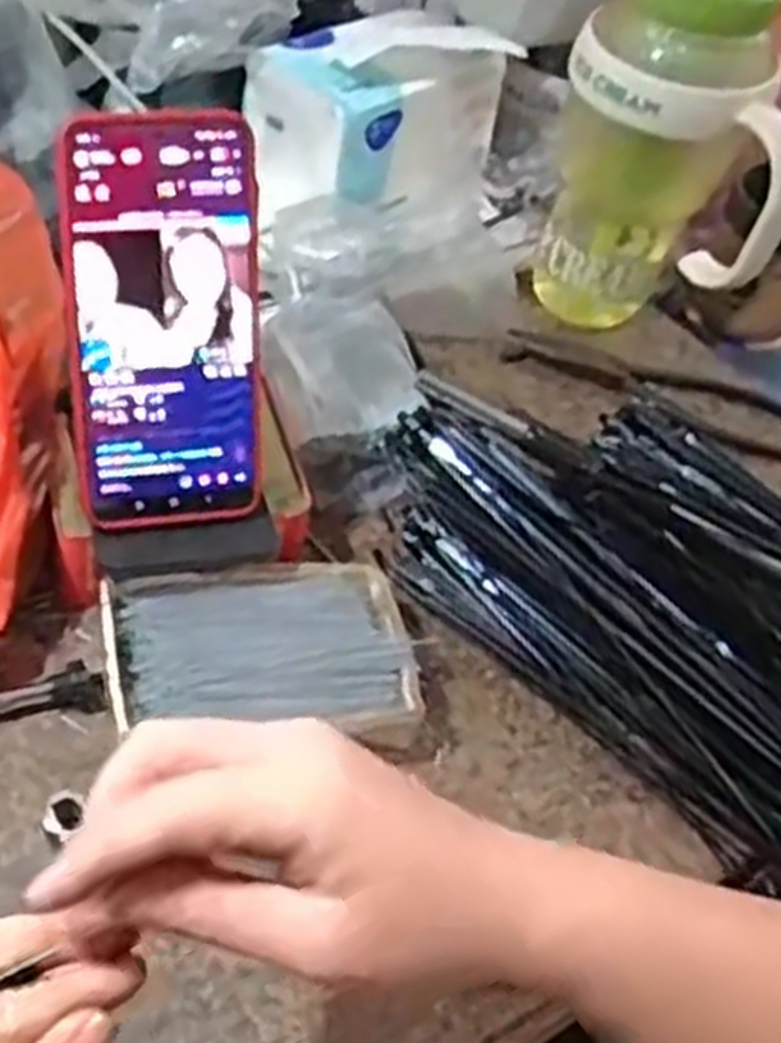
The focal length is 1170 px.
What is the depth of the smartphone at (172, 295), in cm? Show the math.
Edge pixels: (153, 113), (169, 527)
Physical span across the view ≈ 17.0 cm
Apparent span = √((169 - 153)² + (527 - 113)²) = 414 px
Distance = focal length · physical span / apparent span = 1170 · 17.0 / 414 = 48.0 cm
